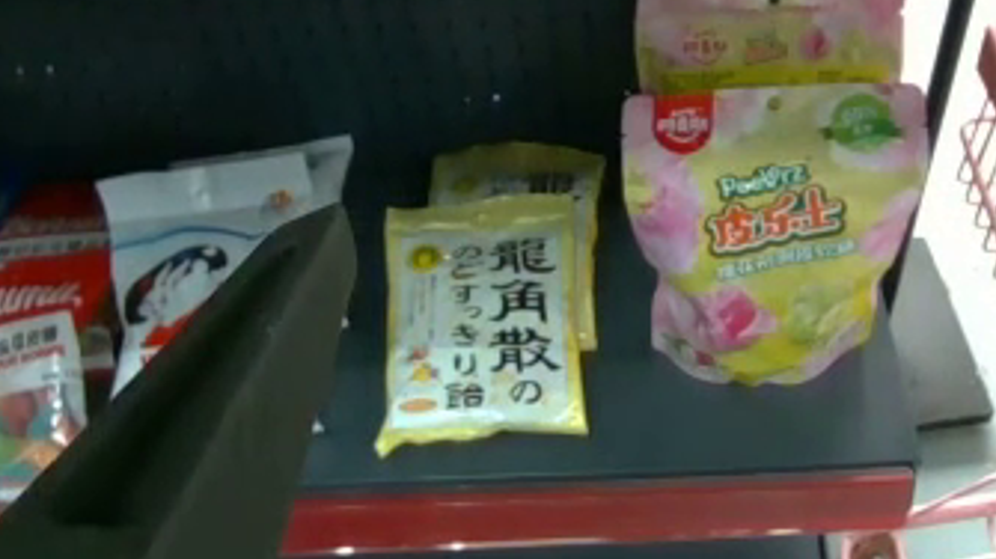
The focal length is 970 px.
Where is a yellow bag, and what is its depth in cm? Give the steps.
Position in the image: (483, 367)
Endpoints: (388, 330), (572, 318)
Apparent size = sqrt((572 - 388)^2 + (330 - 318)^2) = 184 px
True size: about 12.1 cm
Distance from the camera = focal length * true size / apparent size = 970 * 12.1 / 184 = 63.8 cm
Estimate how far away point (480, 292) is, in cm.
65.3
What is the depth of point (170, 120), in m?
0.736
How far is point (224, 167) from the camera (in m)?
0.669
